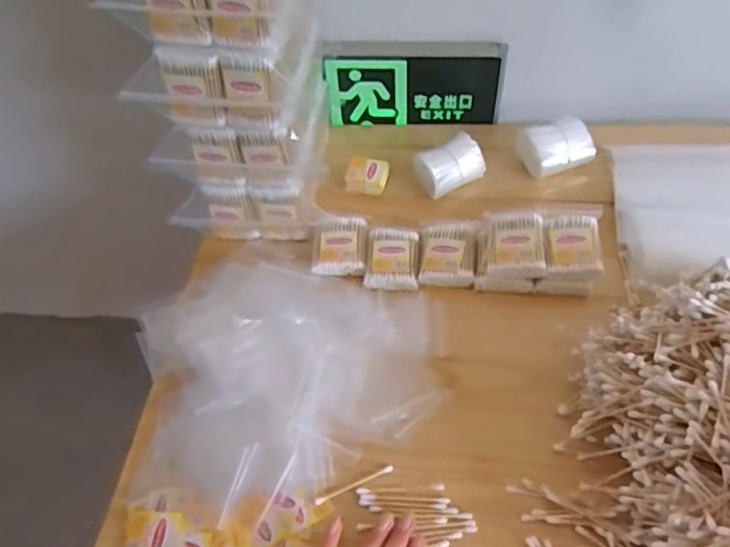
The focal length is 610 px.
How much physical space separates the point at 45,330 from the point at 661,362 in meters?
1.18

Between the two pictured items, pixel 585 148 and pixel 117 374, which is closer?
pixel 585 148

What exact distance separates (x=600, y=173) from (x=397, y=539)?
1.583ft

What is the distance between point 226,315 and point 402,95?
0.37 meters

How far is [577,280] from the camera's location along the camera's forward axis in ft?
1.99

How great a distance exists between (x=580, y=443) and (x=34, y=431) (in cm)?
111.5

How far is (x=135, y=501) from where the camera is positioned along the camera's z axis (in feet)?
1.72

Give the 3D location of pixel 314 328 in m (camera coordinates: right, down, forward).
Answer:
(-0.048, 0.052, 0.577)

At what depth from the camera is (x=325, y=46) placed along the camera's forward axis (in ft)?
2.38

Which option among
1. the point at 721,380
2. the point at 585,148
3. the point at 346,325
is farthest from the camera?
the point at 585,148

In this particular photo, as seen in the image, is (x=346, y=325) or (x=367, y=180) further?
(x=367, y=180)

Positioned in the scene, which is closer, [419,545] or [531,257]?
[419,545]

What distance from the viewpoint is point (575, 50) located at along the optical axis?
720mm

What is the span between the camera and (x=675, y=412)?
1.449 ft

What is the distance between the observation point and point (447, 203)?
72.7cm

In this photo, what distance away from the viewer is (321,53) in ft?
2.37

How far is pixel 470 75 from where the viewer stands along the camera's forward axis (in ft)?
2.46

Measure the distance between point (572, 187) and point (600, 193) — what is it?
3.3cm

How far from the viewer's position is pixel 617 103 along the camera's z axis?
0.74m

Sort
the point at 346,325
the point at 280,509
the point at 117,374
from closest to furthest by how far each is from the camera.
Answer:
the point at 280,509
the point at 346,325
the point at 117,374

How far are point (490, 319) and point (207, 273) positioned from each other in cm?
30.6

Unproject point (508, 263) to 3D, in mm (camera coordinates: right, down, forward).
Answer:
(141, -9, 602)

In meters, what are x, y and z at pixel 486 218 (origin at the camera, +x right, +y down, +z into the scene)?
(0.131, -0.060, 0.664)
